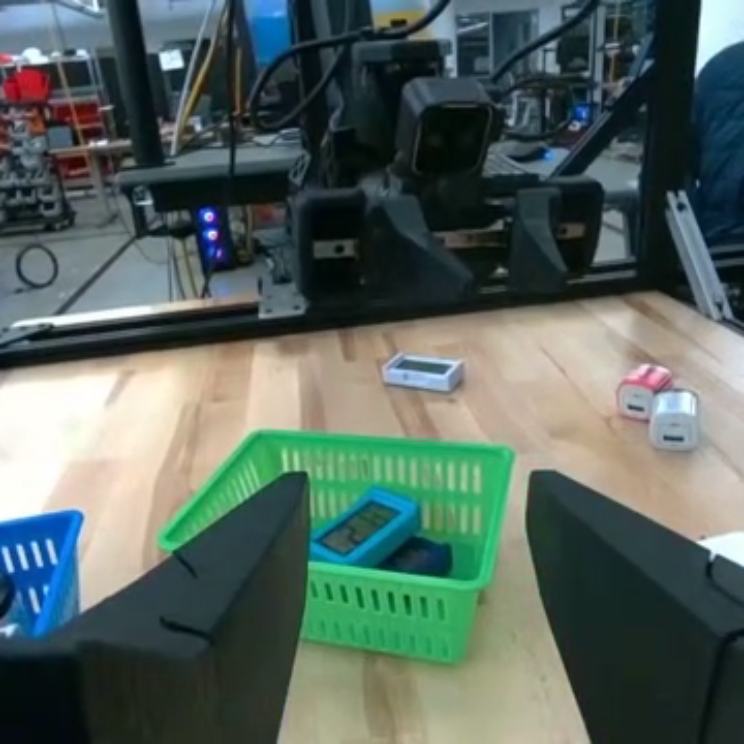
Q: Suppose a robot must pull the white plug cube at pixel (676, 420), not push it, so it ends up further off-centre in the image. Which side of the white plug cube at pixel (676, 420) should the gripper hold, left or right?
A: right
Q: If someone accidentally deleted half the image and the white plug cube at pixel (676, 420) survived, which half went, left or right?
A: left
